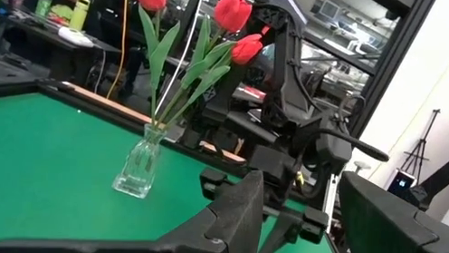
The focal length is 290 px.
The small vase at [133, 181] sits 0.43 metres from the gripper's fingertips.
To line the gripper up with the broad leaf at [151, 37], it should move 0.16 metres to the left and 0.05 metres up.
From the hand's current position, the green leaf at [199, 52] is to the left.
